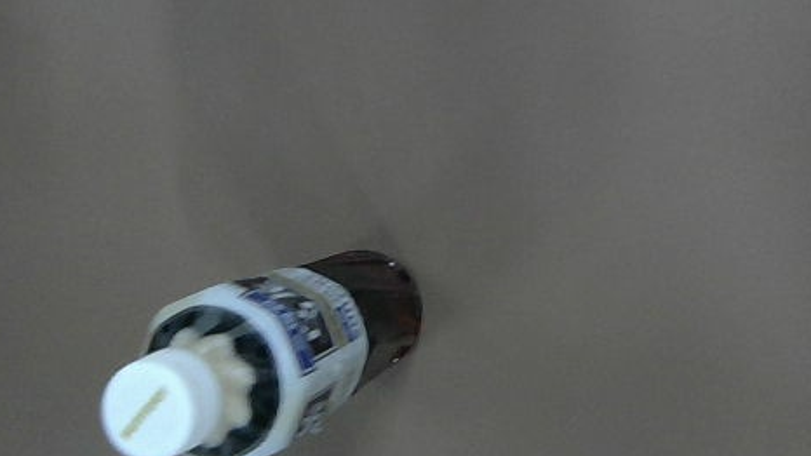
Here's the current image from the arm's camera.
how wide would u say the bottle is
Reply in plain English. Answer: The bottle has a width of 0.063 m.
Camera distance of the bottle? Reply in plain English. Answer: The distance between the lens and the bottle is 0.286 m.
